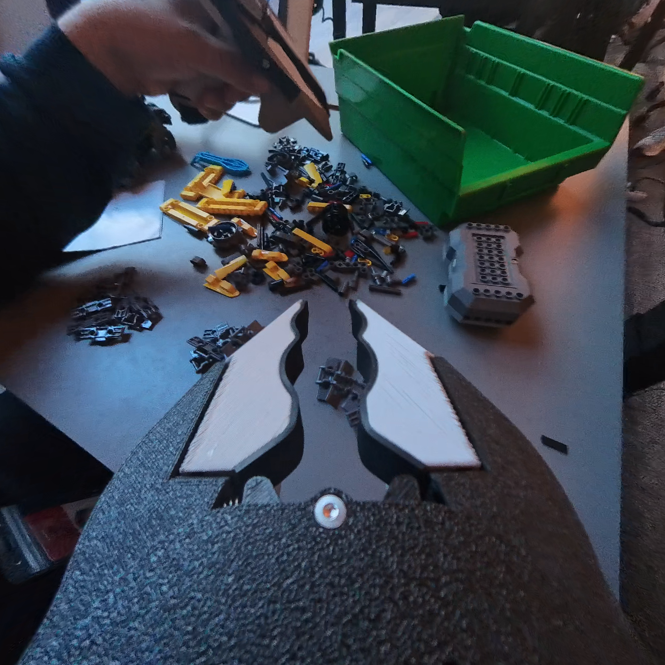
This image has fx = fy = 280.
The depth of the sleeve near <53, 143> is 234 millimetres.
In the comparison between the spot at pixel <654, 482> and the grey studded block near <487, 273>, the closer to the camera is the grey studded block near <487, 273>.
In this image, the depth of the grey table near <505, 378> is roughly 224 millimetres.
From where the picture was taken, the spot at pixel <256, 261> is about 303 millimetres away.
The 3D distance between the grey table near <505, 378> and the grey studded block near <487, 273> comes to 87 millimetres.
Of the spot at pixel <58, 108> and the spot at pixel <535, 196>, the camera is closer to the spot at pixel <58, 108>.
